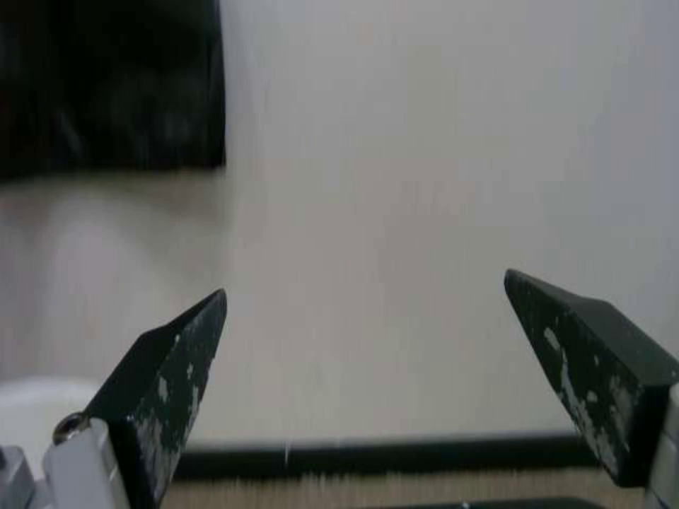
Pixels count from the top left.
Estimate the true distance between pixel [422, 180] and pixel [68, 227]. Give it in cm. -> 46.9 centimeters
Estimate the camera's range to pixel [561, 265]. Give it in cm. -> 49.0 centimeters
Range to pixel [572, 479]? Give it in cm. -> 56.3 centimeters
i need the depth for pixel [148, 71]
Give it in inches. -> 13.5 inches
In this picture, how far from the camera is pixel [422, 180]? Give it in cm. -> 44.7 centimeters
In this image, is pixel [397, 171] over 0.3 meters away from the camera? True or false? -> true
